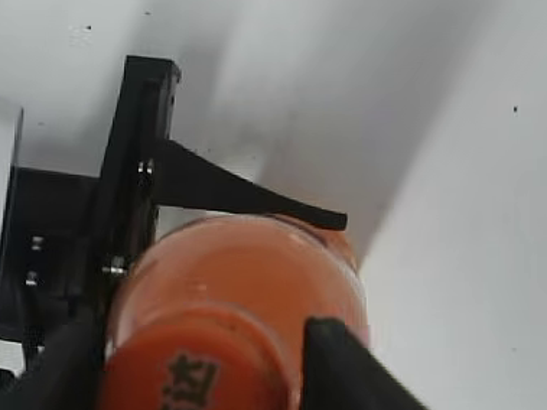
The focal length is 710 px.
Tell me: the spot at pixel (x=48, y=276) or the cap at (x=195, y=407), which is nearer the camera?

The cap at (x=195, y=407)

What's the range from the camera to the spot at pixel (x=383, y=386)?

~95 millimeters

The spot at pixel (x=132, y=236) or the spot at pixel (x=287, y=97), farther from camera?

The spot at pixel (x=287, y=97)

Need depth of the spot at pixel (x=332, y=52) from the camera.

~323 millimeters

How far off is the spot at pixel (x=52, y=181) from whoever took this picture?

~243 millimeters

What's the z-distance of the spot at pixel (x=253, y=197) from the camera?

~251 millimeters

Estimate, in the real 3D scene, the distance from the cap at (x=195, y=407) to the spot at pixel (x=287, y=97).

~237 millimeters

